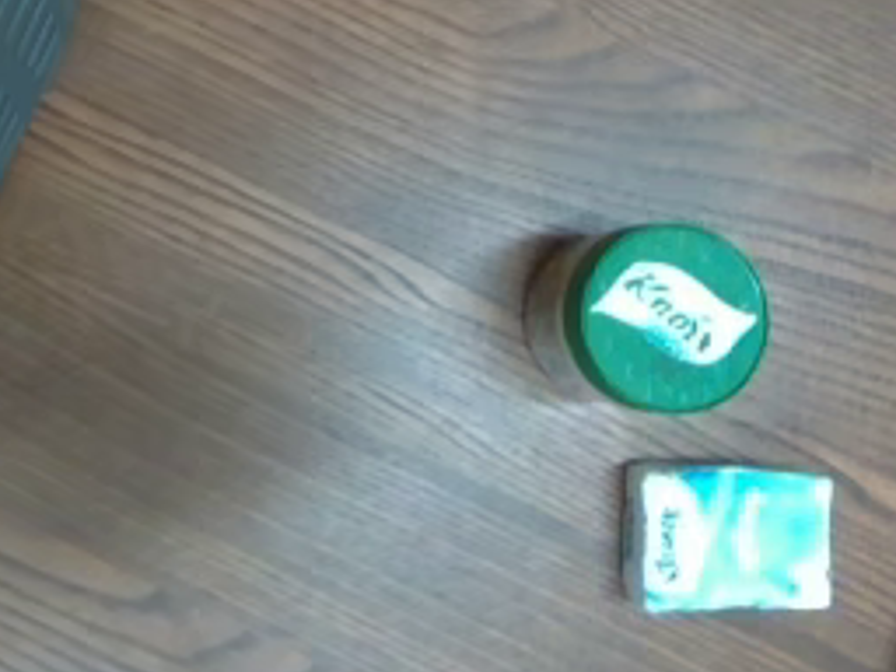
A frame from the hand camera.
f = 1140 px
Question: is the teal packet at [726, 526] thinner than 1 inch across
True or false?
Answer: false

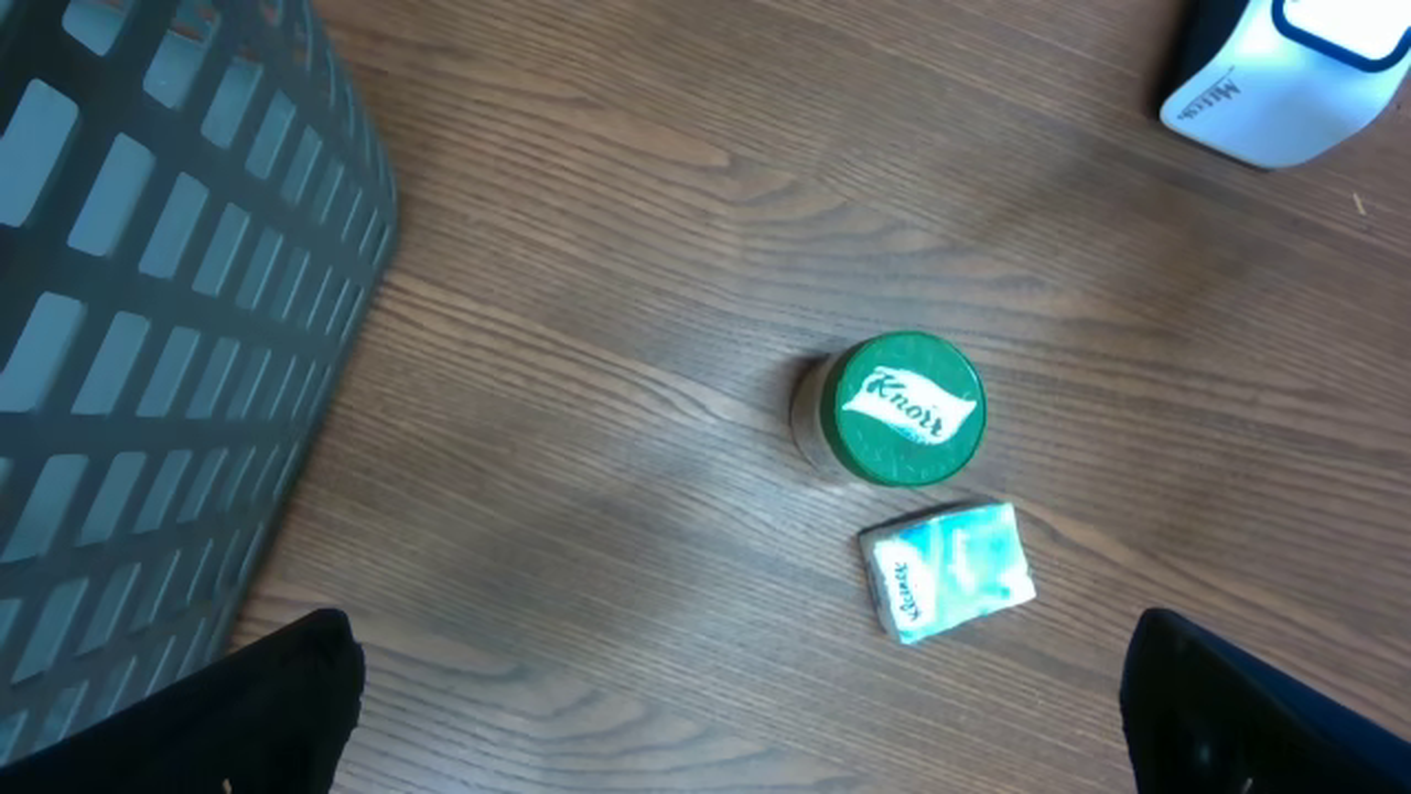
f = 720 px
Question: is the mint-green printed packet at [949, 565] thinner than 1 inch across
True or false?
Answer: false

